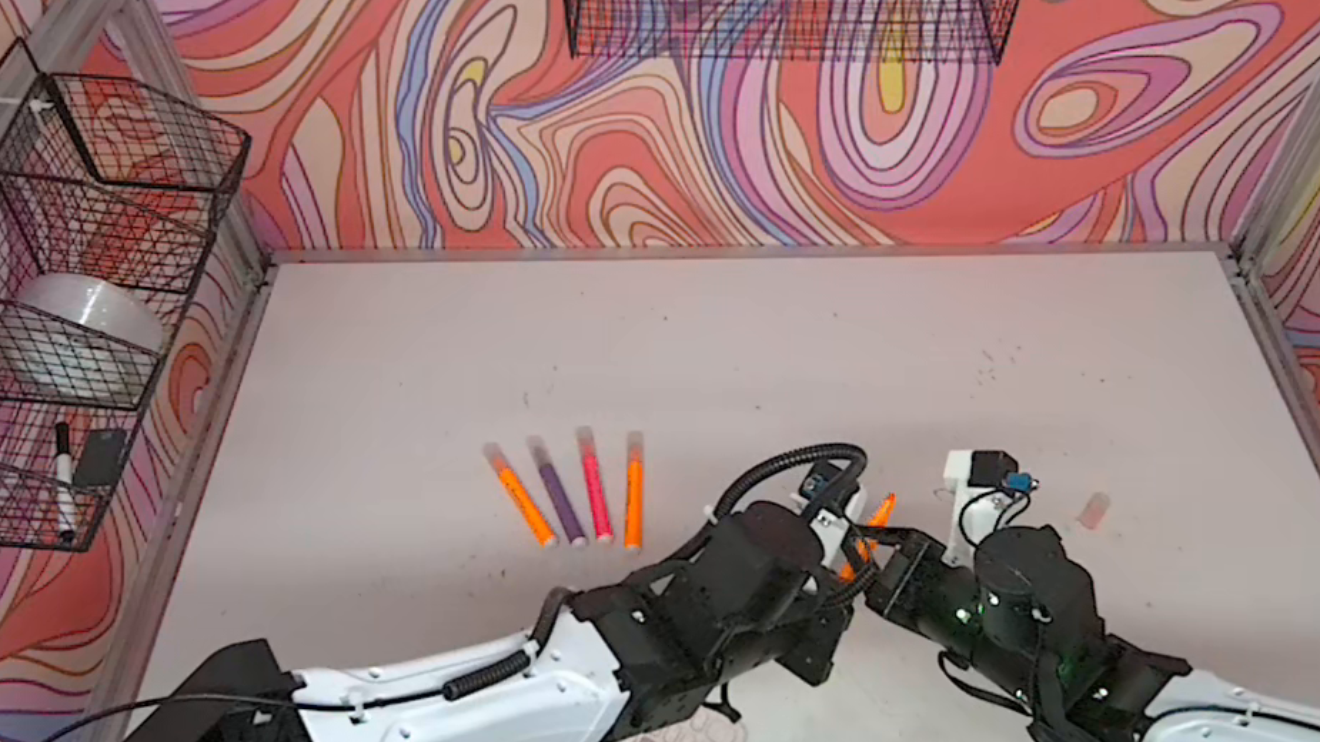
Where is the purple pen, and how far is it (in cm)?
(537, 450), 105.5 cm
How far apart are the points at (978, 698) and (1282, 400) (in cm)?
61.4
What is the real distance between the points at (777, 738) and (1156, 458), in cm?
49.5
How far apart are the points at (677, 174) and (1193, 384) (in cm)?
61.3
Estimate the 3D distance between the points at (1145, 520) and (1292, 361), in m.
0.36
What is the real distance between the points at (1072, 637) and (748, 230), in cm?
73.2
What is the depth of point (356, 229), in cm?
124.2
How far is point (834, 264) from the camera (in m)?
1.28
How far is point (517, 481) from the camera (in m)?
1.03
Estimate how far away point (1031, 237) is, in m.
1.28
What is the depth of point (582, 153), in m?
1.18
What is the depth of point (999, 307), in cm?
121.7
